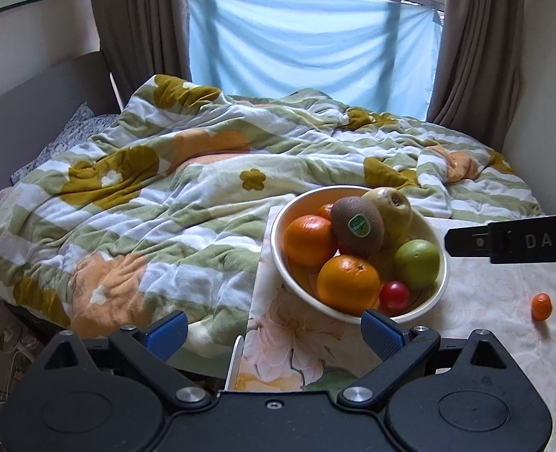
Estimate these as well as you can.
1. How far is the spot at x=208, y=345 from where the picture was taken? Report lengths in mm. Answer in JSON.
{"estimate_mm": 441}
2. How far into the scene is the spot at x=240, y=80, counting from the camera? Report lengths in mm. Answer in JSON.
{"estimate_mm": 1375}
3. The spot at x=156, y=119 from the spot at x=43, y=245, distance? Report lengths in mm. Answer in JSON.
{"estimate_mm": 565}
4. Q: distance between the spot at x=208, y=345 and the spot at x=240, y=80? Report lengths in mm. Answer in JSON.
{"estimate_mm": 1364}
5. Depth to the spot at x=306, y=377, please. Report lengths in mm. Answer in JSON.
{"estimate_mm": 214}
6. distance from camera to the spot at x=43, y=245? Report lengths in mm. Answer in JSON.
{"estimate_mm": 534}
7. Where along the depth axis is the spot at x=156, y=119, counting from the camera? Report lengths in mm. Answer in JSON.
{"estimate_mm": 874}
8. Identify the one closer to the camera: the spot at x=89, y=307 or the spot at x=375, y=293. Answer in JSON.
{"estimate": "spot at x=375, y=293"}
